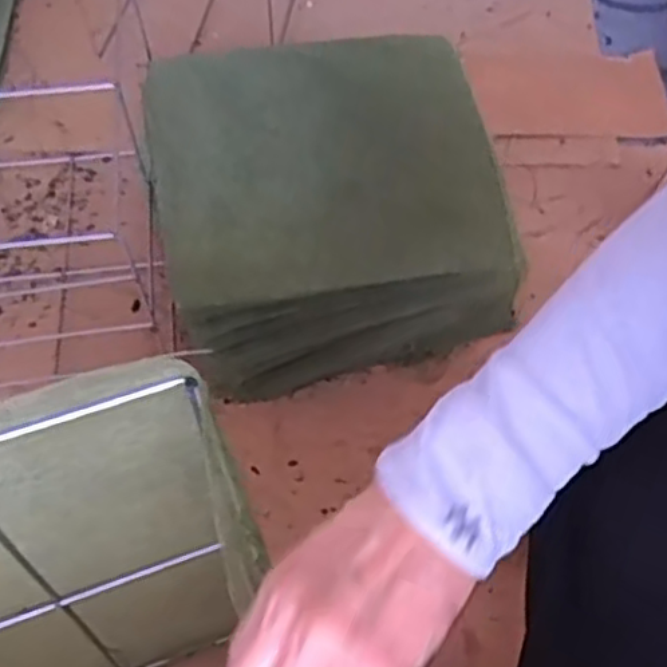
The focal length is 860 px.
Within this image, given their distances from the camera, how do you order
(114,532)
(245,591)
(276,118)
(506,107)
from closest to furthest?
1. (245,591)
2. (114,532)
3. (276,118)
4. (506,107)

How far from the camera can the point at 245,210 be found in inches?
33.29

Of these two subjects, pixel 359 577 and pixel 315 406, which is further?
pixel 315 406

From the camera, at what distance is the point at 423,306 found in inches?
35.60

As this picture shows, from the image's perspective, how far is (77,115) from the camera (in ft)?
4.058

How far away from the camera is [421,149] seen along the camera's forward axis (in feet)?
2.933

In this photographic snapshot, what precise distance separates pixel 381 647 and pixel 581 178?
932 mm

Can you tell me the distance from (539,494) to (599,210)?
82.0 centimetres

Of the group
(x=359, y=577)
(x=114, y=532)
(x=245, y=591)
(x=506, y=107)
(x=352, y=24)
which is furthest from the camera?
(x=352, y=24)

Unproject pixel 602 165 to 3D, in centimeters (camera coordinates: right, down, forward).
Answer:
(35.7, -22.3, 113.8)

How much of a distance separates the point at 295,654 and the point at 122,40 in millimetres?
1179

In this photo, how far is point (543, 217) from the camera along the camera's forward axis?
3.596 ft

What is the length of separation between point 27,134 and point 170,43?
0.352 meters

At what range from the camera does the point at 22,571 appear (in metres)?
0.575

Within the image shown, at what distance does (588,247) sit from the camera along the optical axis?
1.069 m

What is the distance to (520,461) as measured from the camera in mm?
332

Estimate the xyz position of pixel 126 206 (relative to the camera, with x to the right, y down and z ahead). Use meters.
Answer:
(-0.266, -0.162, 1.144)

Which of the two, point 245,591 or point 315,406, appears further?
point 315,406

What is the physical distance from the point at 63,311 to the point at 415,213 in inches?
17.90

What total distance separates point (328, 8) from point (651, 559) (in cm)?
116.8

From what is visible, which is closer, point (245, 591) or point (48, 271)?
point (245, 591)

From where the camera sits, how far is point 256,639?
33.2 centimetres

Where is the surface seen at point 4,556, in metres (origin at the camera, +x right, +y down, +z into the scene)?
(-0.208, 0.142, 0.553)
